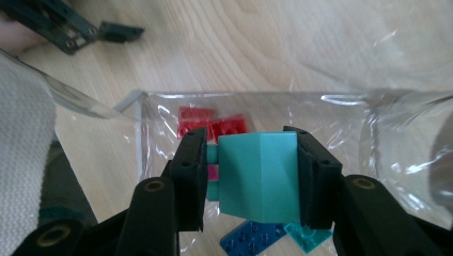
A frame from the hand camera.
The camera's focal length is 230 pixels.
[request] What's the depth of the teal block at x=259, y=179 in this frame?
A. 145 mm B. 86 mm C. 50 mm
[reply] B.
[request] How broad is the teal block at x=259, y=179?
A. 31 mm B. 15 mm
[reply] A.
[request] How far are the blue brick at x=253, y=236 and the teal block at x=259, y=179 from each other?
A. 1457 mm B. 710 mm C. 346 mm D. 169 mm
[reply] D.
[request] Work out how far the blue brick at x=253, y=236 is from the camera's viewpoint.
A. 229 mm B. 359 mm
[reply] A.
